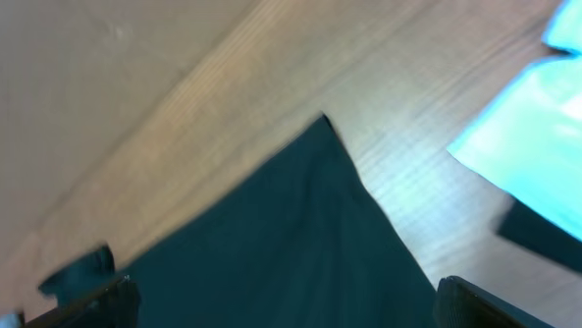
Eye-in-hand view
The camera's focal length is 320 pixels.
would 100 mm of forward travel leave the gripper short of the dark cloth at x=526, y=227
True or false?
true
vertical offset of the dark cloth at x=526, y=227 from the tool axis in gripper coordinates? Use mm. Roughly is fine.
It's 79 mm down in the gripper's frame.
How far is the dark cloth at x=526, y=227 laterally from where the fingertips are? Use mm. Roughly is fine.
201 mm to the right, roughly.
